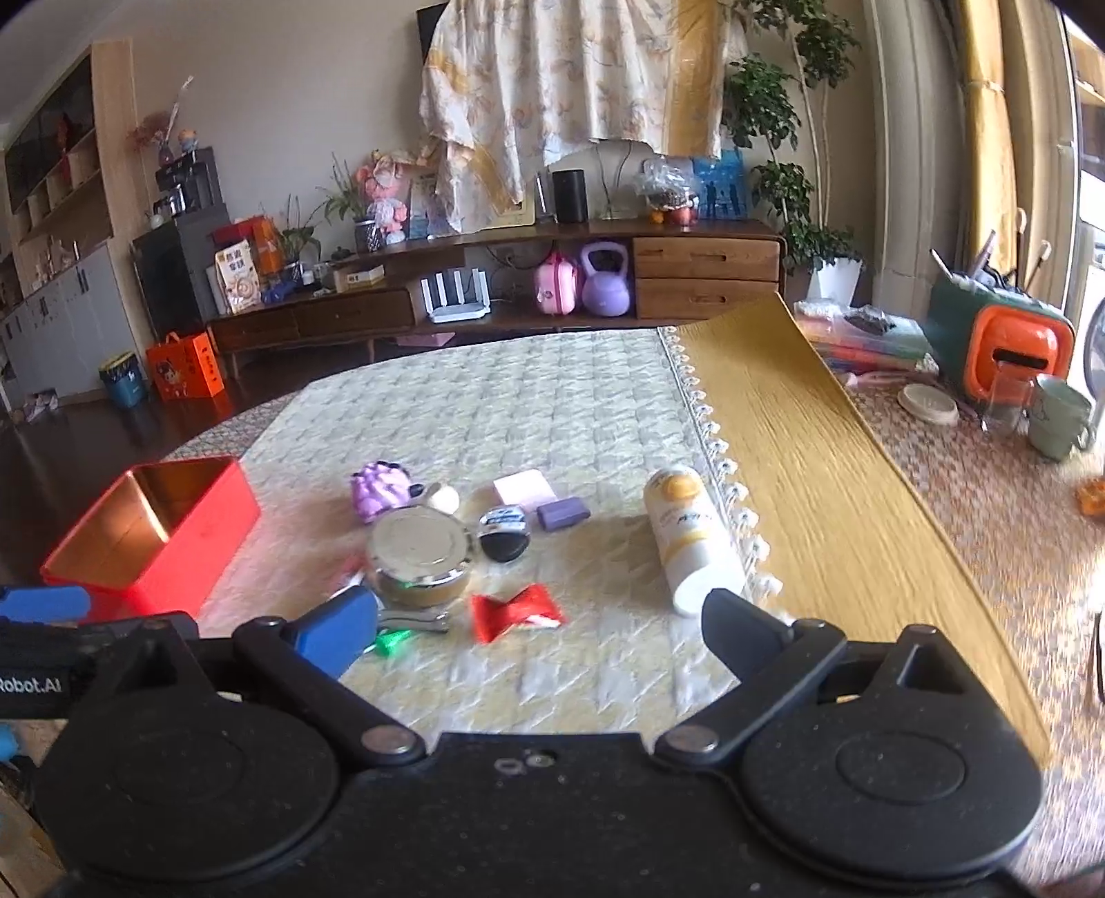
Would it be wrong to deny that the white-and-yellow bottle @ <690, 535> is to the left of the car key @ <505, 532>, from the camera's perspective?
=> no
Would sliding the car key @ <505, 532> a little rightward in the image bring it nearer to the white-and-yellow bottle @ <690, 535>?
=> yes
